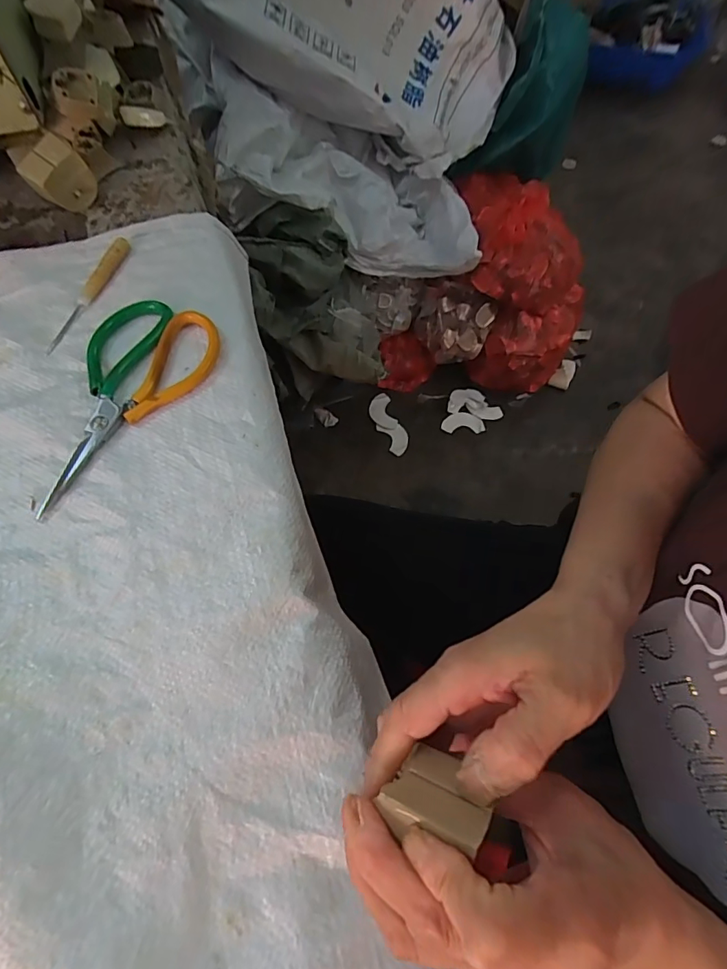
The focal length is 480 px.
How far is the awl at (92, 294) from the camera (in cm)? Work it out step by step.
Edges: (127, 239), (48, 353)
Actual span: about 12.0 cm
Span in the image = sqrt((127 - 48)^2 + (353 - 239)^2) = 139 px
Distance = focal length * actual span / span in the image = 480 * 12.0 / 139 = 41.4 cm
